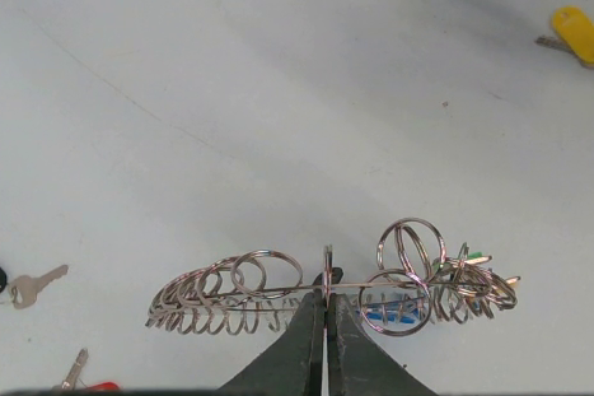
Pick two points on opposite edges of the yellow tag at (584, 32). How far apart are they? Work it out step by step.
Physical span ≈ 2.3 cm
Opposite edges: (569, 46), (593, 25)
Apparent span = sqrt((593 - 569)^2 + (46 - 25)^2) = 32 px
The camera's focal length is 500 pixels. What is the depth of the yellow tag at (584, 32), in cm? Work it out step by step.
Depth = focal length * physical span / apparent span = 500 * 2.3 / 32 = 35.9 cm
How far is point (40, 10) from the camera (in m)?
0.44
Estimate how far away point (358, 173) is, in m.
0.37
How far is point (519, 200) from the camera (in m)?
0.34
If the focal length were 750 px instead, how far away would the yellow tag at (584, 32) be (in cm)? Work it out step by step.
Depth = focal length * physical span / apparent span = 750 * 2.3 / 32 = 53.9 cm
